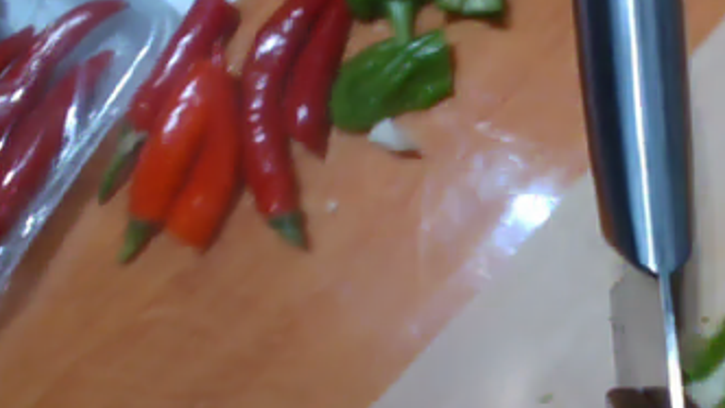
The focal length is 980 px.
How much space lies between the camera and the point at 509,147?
1.234 feet

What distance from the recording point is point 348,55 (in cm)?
39.5

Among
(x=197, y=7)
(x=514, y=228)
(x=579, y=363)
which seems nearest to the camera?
(x=579, y=363)

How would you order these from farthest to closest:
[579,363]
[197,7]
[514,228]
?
[197,7] → [514,228] → [579,363]

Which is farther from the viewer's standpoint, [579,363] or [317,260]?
[317,260]

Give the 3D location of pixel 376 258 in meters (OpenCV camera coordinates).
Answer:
(0.006, 0.021, 0.383)

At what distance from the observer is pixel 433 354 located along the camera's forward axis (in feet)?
1.167

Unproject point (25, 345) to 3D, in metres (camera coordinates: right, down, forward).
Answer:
(-0.132, 0.056, 0.411)

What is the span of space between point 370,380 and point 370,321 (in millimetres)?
22

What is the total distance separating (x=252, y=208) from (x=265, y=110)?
0.130 feet

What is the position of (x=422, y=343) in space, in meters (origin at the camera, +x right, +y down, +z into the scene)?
(0.023, 0.053, 0.373)

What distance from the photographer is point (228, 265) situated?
396mm

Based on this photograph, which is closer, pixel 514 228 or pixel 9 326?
pixel 514 228

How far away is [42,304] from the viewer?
0.412 m

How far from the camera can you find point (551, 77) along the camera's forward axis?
37.6 cm

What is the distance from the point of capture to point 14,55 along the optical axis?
417 mm

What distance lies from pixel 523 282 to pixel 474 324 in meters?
0.023

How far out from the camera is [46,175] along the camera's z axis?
0.404 meters

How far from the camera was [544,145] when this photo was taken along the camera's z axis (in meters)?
0.373

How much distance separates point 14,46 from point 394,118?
0.157m

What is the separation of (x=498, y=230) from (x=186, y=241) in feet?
0.394

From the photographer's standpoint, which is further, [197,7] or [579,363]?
[197,7]

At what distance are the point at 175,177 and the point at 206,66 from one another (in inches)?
1.75
